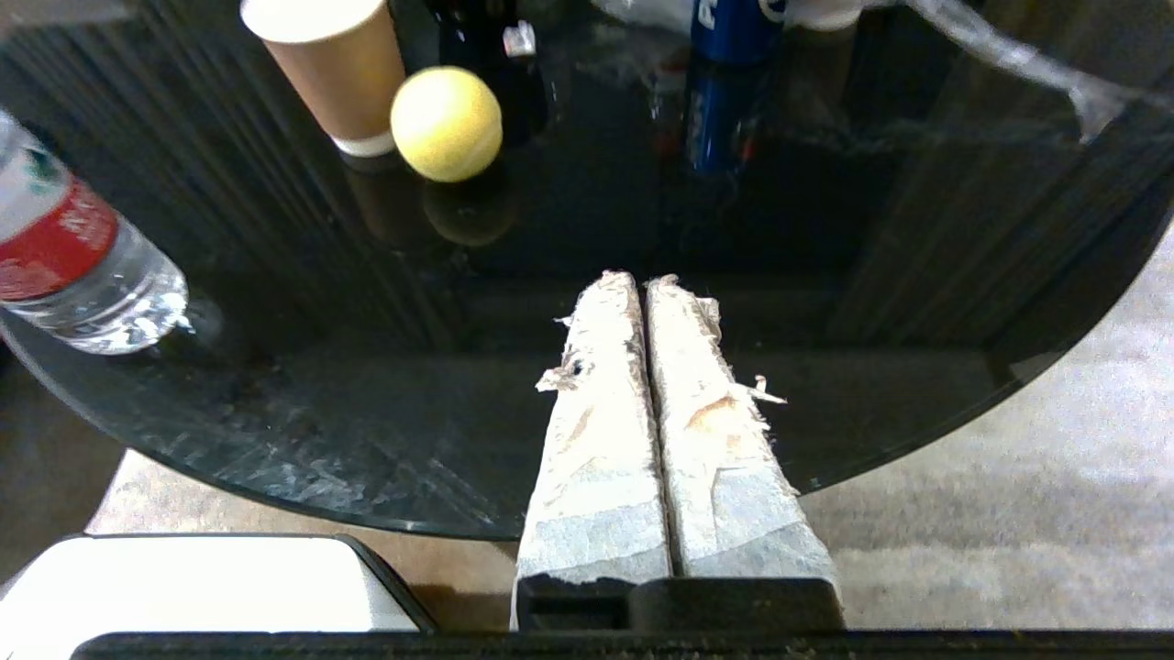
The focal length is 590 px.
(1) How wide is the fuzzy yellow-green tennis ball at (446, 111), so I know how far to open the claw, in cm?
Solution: I'd say 6.5 cm.
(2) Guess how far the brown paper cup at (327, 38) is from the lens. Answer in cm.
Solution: Roughly 32.1 cm from the viewpoint.
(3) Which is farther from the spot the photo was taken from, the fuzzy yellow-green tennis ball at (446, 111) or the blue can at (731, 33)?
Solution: Farther: the blue can
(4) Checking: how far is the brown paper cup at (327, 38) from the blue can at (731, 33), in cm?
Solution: ~26.0 cm
